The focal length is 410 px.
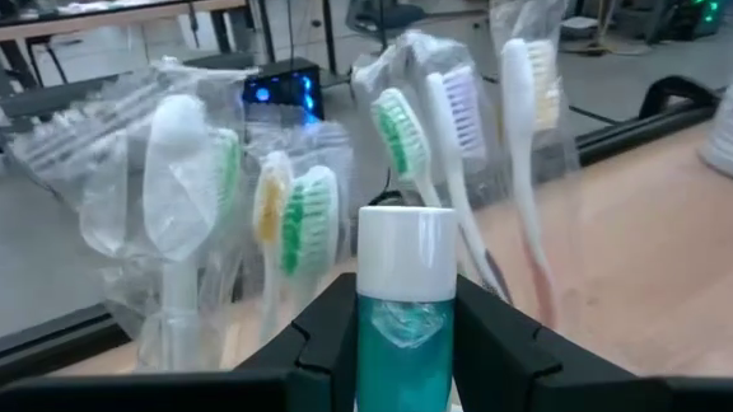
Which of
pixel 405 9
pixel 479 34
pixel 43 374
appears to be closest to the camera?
pixel 43 374

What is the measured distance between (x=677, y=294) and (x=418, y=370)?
10.86 inches

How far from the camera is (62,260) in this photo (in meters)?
1.719

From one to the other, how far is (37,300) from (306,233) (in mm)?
1904

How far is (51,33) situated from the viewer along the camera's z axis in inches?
73.71

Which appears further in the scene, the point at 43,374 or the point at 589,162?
the point at 589,162

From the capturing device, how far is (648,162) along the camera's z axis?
0.421 meters

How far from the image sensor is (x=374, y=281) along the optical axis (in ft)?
0.276

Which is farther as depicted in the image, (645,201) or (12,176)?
(12,176)

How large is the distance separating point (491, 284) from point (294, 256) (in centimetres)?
7.7

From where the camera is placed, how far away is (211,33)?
8.484ft

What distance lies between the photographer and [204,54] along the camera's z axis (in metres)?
2.518

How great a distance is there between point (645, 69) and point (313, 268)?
3.915 m

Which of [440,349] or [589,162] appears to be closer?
[440,349]

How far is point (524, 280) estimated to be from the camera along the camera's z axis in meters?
0.291

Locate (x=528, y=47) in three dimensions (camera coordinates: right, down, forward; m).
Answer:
(0.050, -0.049, 0.129)

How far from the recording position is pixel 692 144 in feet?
1.471

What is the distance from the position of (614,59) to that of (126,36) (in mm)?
3933

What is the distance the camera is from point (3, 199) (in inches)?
86.23

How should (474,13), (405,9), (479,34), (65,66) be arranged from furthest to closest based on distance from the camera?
(474,13), (479,34), (405,9), (65,66)

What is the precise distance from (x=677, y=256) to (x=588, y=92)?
299.5 centimetres

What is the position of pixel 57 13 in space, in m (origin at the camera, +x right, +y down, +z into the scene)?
(-1.471, -0.918, 1.955)

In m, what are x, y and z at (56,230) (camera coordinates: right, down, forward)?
(-1.461, 0.117, 1.909)
